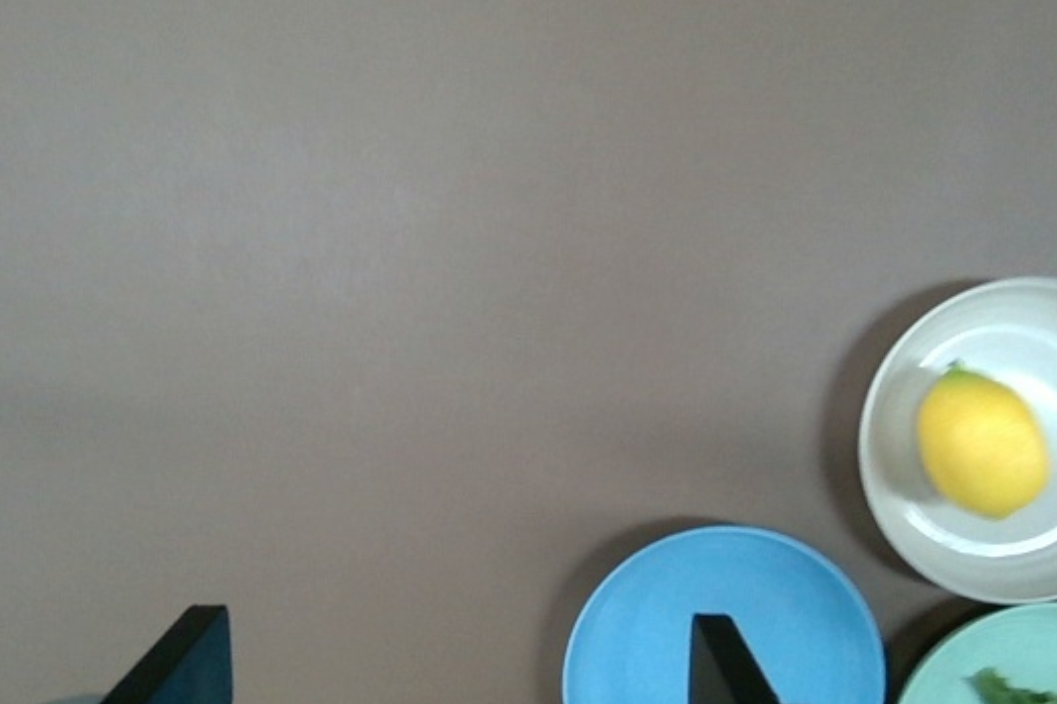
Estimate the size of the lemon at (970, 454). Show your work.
Real span ≈ 6.9 cm
Edges: (936, 489), (1023, 402)
Apparent span = √((1023 - 936)² + (489 - 402)²) = 123 px
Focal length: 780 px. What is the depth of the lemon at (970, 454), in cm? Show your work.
Depth = focal length · real span / apparent span = 780 · 6.9 / 123 = 43.8 cm
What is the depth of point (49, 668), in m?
0.508
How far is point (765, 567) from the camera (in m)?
0.488
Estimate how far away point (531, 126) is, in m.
0.484
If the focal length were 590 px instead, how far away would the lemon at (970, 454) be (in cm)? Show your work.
Depth = focal length · real span / apparent span = 590 · 6.9 / 123 = 33.1 cm
